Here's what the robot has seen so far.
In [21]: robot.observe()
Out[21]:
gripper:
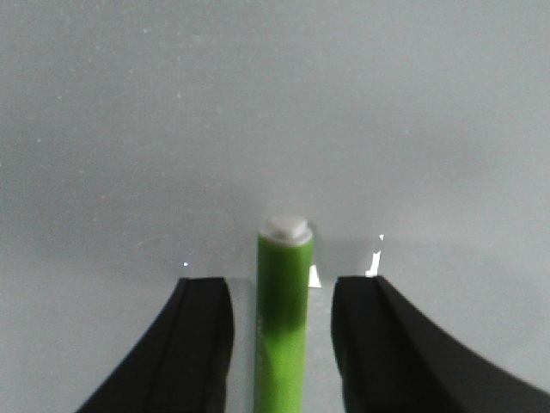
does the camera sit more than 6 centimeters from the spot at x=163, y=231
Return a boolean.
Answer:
true
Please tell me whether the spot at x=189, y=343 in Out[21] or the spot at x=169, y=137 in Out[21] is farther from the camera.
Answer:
the spot at x=169, y=137 in Out[21]
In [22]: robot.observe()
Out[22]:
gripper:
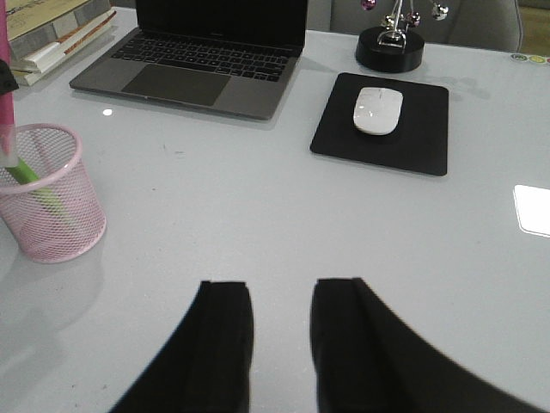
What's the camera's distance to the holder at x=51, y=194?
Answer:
35.0 centimeters
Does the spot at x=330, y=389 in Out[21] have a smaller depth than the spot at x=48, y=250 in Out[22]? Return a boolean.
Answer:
true
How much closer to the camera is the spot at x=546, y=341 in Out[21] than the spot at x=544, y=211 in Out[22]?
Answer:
31.1 centimeters
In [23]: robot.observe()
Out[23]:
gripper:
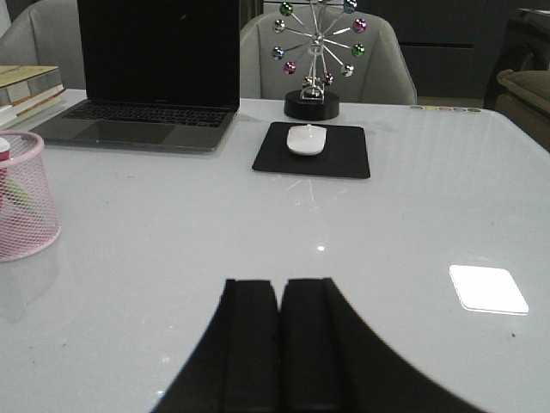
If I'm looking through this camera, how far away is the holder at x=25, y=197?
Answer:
39.0 centimeters
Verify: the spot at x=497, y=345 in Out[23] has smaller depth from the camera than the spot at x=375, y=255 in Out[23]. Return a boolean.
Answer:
true
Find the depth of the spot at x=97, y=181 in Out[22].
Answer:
48.2 centimeters
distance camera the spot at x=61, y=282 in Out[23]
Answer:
37.9 centimeters
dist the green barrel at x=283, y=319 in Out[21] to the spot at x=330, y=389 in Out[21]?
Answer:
3.9 centimeters
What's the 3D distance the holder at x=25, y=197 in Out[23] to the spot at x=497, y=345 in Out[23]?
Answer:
41.8 centimeters
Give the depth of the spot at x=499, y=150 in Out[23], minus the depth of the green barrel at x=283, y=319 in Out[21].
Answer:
54.3 centimeters
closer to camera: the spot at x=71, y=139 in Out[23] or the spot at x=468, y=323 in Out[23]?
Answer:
the spot at x=468, y=323 in Out[23]
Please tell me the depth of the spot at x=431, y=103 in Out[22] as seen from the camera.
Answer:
60.2 centimeters
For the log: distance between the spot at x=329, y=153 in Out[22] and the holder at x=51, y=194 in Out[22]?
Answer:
30.8 centimeters
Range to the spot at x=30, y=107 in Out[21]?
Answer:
11.8 centimeters
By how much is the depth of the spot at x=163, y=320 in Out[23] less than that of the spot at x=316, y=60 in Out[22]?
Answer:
35.6 centimeters
